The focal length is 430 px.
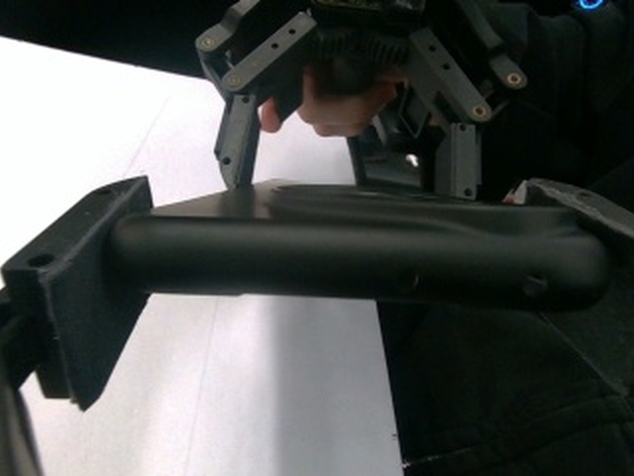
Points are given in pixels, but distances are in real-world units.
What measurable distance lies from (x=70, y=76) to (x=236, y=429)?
0.410m

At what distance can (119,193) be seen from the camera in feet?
0.301

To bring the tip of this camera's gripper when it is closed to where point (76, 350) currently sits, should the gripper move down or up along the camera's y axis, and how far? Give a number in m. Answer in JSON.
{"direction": "down", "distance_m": 0.024}

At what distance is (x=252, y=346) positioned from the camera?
0.258m

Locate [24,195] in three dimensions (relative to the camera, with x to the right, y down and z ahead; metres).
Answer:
(-0.210, -0.031, 0.303)

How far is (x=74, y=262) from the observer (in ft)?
0.231

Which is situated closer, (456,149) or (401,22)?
(456,149)

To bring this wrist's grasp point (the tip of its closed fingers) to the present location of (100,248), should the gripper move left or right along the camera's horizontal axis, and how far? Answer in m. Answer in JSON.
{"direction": "left", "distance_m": 0.043}

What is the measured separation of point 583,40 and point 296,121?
0.899 feet

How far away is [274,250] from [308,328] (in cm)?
21.0

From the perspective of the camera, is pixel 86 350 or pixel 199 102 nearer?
pixel 86 350

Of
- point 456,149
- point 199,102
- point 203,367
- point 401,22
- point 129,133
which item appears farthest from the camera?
point 199,102

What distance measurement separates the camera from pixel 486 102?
0.170 metres

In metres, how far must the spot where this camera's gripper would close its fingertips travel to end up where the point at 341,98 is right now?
0.142

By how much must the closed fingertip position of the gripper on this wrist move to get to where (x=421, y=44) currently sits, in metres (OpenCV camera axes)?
(0.041, -0.076, 0.072)

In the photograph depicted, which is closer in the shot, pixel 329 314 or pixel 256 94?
pixel 256 94

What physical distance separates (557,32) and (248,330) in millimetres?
312

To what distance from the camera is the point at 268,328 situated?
0.270 metres

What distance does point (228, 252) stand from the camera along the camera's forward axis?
0.076 m

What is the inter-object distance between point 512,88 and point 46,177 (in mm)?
322

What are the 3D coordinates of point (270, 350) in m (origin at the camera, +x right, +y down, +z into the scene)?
(-0.028, 0.068, 0.259)

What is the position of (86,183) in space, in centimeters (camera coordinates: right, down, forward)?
(-17.9, -4.2, 32.8)

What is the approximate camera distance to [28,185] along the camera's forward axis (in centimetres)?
31.2

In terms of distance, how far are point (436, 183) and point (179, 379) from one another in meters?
0.167

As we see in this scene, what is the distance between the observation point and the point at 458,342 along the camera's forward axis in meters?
0.273

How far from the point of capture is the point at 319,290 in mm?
76

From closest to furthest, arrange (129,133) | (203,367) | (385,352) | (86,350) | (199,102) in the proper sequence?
(86,350)
(203,367)
(385,352)
(129,133)
(199,102)
